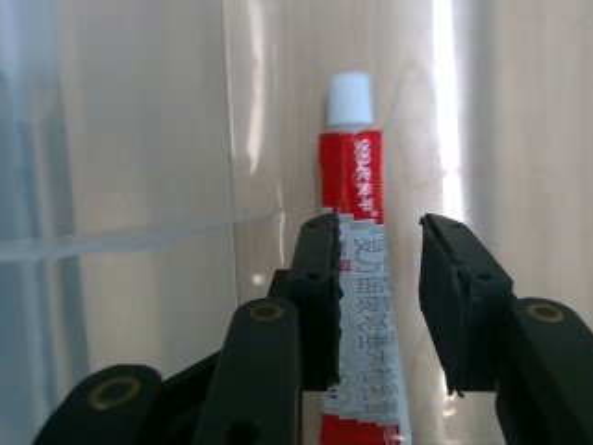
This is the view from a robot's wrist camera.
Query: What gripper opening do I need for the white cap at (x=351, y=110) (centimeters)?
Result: The span of the white cap at (x=351, y=110) from edge to edge is 1.2 cm.
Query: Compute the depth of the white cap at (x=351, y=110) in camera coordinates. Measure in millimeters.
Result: The range from the camera to the white cap at (x=351, y=110) is 106 mm.
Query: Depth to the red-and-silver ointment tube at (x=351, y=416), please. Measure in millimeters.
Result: The red-and-silver ointment tube at (x=351, y=416) is at a depth of 96 mm.
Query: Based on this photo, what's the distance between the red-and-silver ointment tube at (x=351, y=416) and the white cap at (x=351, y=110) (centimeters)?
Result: The white cap at (x=351, y=110) lies at a distance from the red-and-silver ointment tube at (x=351, y=416) of about 7.6 cm.
